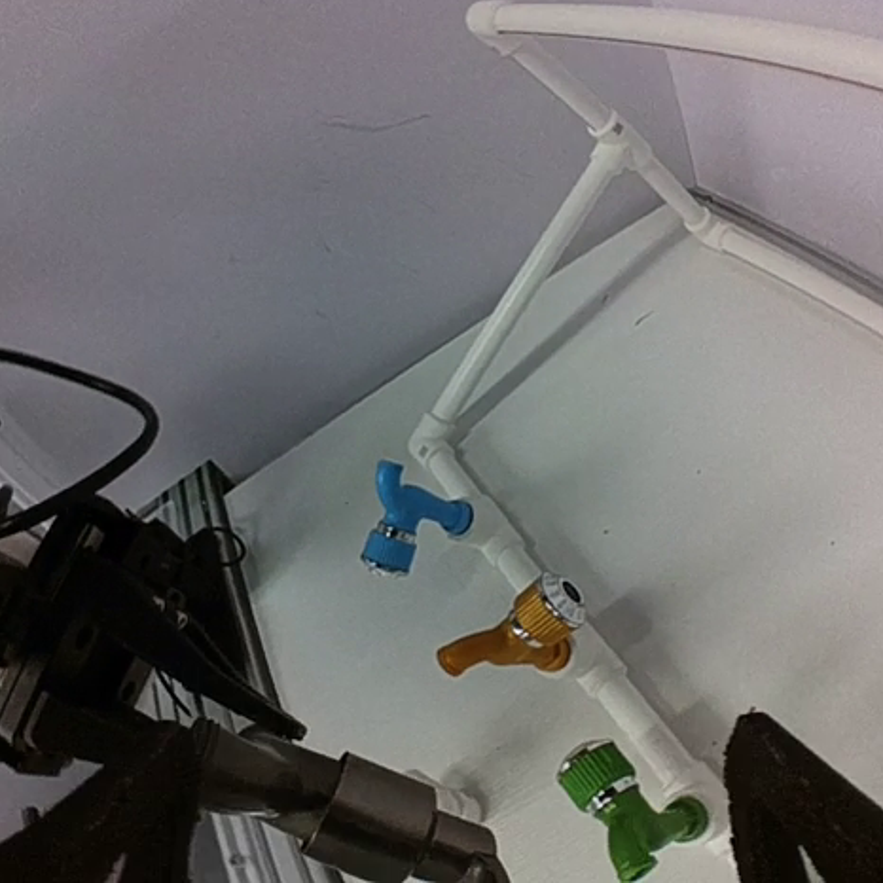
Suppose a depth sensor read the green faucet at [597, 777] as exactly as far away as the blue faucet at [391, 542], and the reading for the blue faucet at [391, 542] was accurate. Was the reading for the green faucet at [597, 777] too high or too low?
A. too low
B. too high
B. too high
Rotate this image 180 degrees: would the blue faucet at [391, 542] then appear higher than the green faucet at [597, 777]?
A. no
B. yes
A. no
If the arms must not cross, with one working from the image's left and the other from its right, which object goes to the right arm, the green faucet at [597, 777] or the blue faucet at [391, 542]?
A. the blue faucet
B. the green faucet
B. the green faucet
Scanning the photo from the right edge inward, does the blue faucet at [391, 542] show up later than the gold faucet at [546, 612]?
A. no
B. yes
B. yes
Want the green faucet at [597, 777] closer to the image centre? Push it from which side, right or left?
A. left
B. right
B. right
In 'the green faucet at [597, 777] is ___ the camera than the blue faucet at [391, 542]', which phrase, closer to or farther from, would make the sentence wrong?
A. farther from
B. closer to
A. farther from
